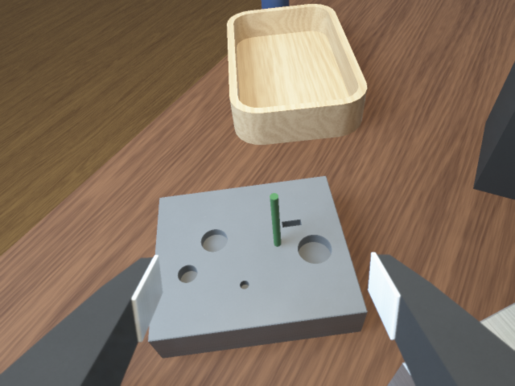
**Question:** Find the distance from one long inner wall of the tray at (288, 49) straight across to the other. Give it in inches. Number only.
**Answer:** 4.4

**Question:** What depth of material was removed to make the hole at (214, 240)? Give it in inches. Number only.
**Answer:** 0.3

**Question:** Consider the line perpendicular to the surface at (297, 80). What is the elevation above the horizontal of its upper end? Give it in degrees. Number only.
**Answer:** 90

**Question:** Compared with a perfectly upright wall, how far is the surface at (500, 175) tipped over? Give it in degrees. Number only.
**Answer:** 0

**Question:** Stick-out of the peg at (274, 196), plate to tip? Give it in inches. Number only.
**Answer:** 2.0

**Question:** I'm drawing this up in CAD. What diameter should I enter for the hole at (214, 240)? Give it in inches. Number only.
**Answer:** 0.7

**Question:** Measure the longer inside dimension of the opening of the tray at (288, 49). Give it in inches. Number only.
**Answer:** 7.3

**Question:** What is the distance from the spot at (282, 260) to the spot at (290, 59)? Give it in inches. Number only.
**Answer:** 11.2

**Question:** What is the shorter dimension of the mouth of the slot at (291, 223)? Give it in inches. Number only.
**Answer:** 0.2

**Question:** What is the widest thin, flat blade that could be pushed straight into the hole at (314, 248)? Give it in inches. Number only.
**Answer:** 0.9

